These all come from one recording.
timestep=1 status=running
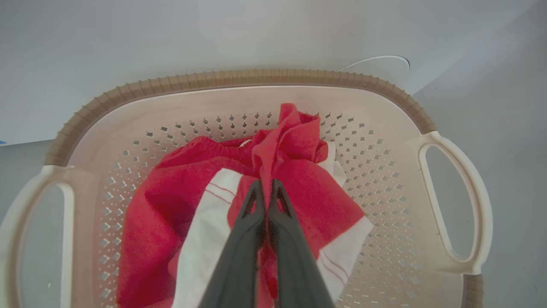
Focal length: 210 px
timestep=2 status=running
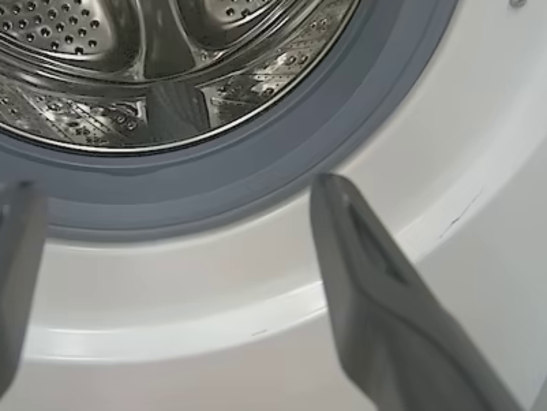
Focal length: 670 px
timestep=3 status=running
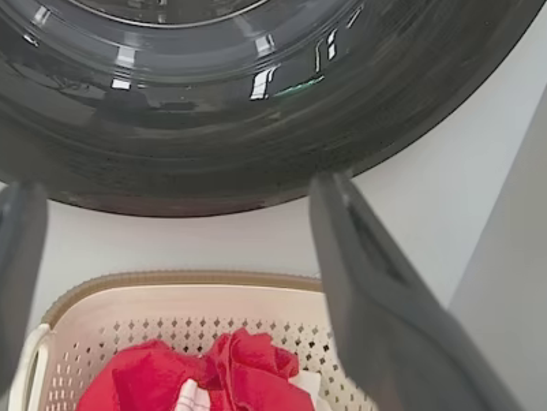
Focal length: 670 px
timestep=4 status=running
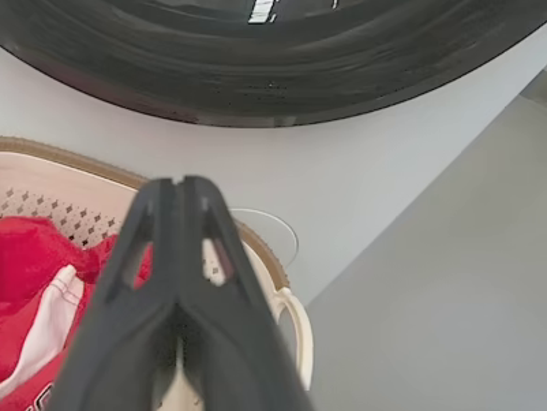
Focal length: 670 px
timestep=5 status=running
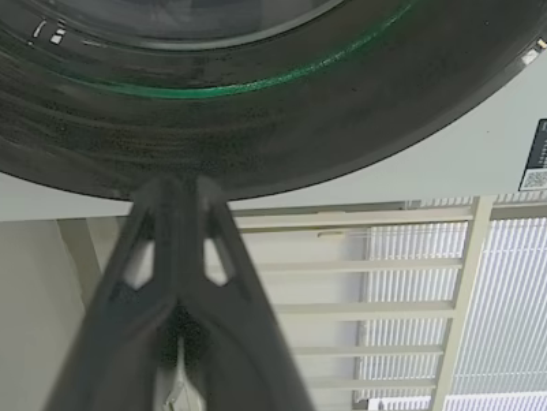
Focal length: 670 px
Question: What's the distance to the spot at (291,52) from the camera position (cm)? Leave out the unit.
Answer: 43.6

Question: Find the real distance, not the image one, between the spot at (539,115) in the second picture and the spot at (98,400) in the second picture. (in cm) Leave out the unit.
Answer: 34.9

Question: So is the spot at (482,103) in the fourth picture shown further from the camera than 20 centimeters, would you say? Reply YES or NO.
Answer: YES

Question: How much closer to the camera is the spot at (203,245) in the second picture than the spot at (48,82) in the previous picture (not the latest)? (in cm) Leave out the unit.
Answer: 8.6

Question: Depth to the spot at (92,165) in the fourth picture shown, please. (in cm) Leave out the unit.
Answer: 54.4

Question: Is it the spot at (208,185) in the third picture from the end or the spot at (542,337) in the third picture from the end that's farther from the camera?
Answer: spot at (542,337) in the third picture from the end

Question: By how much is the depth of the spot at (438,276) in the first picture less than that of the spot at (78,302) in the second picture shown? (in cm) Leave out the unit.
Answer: 26.9

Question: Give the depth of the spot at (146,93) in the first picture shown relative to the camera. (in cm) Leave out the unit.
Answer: 17.5

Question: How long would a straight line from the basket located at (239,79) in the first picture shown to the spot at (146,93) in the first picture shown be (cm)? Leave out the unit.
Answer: 8.1

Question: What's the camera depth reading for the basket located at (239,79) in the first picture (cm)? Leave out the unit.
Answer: 17.8

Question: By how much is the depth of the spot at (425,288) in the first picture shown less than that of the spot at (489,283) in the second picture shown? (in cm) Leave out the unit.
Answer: 27.1

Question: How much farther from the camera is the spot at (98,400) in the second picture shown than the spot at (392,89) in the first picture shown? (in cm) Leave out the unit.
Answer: 29.5

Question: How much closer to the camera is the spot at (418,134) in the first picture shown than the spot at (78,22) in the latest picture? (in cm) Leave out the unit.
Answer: 22.9

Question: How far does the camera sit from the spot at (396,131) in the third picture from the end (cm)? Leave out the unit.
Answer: 51.2

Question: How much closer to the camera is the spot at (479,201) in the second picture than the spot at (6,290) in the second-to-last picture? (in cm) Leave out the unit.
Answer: 8.0

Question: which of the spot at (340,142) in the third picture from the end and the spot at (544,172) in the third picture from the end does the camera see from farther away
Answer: spot at (544,172) in the third picture from the end

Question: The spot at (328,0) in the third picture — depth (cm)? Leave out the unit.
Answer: 49.0

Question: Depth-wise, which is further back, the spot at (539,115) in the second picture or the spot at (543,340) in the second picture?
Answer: spot at (543,340) in the second picture

